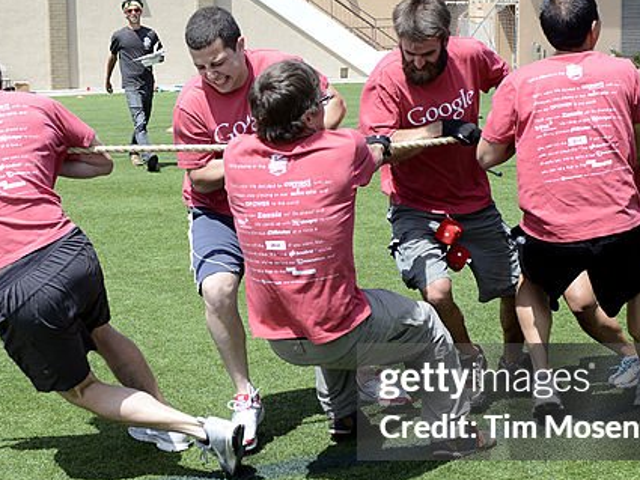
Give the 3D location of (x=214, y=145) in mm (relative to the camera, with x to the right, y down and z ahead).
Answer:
(-448, -403, 5757)

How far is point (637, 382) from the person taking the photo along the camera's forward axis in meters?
5.81

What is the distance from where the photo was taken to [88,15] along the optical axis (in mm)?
37640

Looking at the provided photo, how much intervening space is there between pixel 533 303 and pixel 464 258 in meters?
0.44

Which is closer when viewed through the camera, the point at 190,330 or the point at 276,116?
the point at 276,116

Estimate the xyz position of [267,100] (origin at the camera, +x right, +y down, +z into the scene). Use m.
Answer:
(-0.19, -0.49, 4.81)

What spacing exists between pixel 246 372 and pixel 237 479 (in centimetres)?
44

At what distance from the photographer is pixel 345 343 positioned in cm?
496

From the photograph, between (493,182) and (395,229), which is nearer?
(395,229)

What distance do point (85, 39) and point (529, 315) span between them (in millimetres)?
33426

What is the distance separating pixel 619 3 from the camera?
1910 inches

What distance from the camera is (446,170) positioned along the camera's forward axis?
5983 mm

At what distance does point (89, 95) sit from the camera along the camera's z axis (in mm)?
34662

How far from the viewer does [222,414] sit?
5952 millimetres

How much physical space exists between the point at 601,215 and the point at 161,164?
10.9 m

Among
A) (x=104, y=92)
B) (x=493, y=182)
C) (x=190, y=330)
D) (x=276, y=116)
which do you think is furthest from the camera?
(x=104, y=92)

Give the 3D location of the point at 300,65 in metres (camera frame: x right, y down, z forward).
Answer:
(-0.07, -0.63, 4.92)

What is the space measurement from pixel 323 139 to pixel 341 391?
108 centimetres

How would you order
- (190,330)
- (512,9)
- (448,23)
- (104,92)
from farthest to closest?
1. (512,9)
2. (104,92)
3. (190,330)
4. (448,23)

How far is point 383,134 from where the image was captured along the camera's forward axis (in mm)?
5770

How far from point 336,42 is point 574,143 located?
34.8m

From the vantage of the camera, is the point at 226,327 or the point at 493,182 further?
the point at 493,182

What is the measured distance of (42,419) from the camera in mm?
5890
